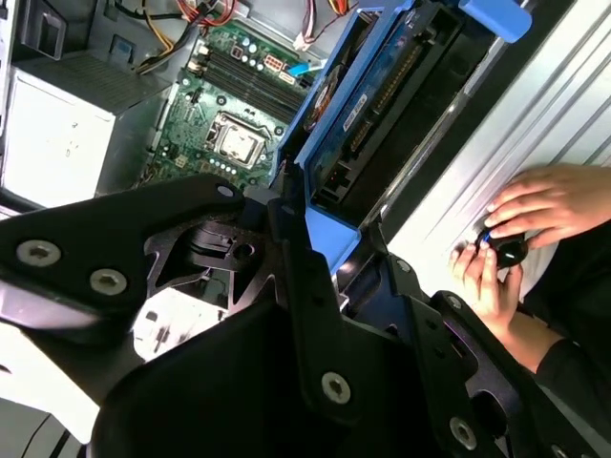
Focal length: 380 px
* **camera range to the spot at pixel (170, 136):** 46.2 centimeters
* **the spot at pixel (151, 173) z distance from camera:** 48.3 centimeters
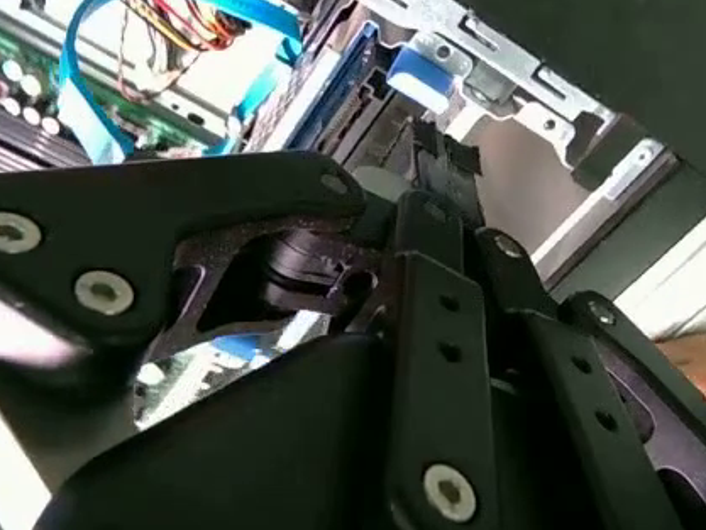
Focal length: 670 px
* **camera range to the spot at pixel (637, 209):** 17.3 centimeters
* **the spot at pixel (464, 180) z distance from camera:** 14.8 centimeters
